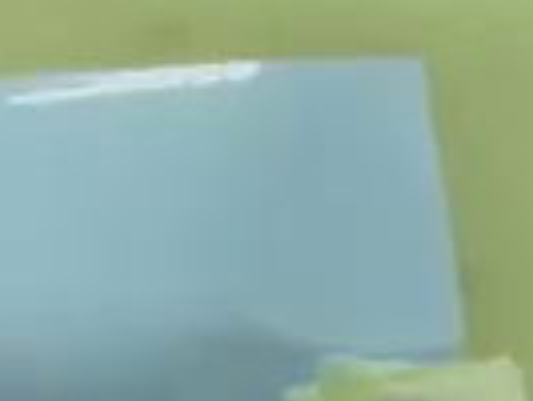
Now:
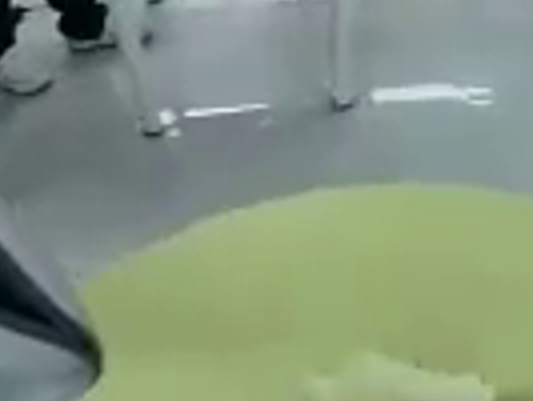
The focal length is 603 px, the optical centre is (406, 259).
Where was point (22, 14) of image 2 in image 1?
out of view
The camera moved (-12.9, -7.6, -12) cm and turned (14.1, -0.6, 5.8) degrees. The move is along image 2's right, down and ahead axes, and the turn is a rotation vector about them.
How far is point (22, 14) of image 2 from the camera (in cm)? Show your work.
In image 1: out of view, so can't triangulate
Depth ≈ 174.8 cm
